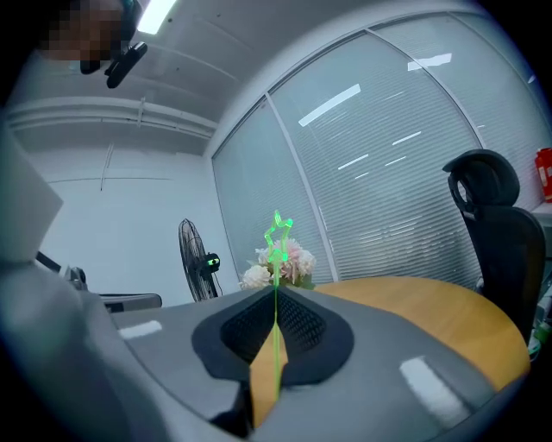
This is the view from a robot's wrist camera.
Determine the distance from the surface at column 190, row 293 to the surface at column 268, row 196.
52.7 inches

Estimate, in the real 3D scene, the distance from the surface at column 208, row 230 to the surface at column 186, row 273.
21.9 inches

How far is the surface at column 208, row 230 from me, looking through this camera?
58.5 inches

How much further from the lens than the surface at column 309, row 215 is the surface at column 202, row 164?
37.6 inches

